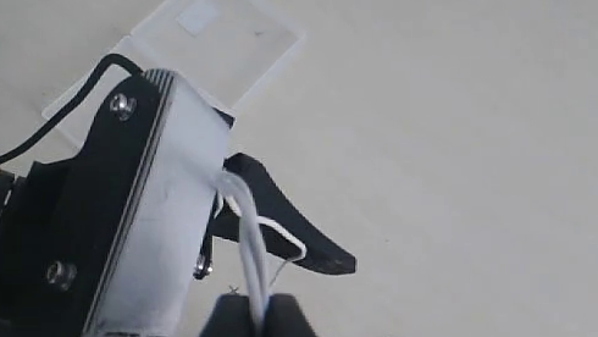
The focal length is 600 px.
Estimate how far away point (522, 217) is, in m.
0.441
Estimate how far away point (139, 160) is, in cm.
15.1
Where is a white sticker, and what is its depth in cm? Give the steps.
Position in the image: (200, 12)
Edge pixels: (185, 28), (211, 2)
Size in pixels = √((211 - 185)² + (28 - 2)²) = 37 px
Actual size ≈ 3.3 cm
Distance = focal length · actual size / size in pixels = 600 · 3.3 / 37 = 53.5 cm
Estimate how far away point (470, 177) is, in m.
0.455
